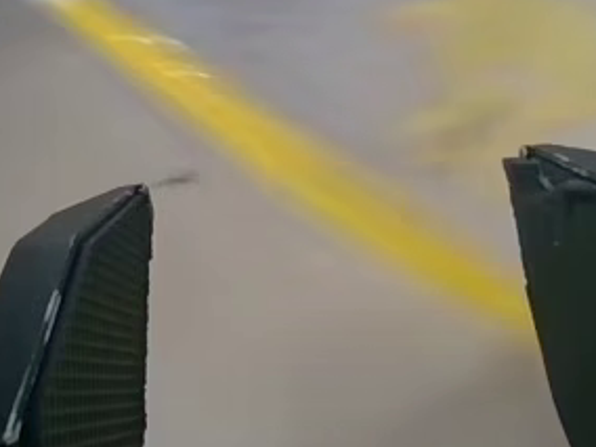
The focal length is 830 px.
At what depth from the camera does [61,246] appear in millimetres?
78

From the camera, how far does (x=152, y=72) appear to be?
285 mm

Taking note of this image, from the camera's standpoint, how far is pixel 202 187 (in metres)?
0.26

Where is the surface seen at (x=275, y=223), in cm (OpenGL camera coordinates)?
(-0.7, 0.0, -24.6)

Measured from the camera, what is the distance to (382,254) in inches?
9.39

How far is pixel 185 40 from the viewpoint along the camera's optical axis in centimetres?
29.3

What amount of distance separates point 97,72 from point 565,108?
0.16 metres

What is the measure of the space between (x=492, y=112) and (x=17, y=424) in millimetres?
225

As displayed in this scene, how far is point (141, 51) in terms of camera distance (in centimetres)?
29.1

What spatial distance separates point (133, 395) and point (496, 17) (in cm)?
23.6

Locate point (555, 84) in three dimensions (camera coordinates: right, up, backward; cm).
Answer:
(8.3, 4.5, -27.0)

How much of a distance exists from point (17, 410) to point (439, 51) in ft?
0.79

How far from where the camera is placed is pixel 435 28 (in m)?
0.29

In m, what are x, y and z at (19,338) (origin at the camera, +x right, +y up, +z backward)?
(-0.023, -0.009, -0.068)

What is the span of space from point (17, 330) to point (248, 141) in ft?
0.66

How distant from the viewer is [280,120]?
0.882ft

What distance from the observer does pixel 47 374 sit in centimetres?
6.5
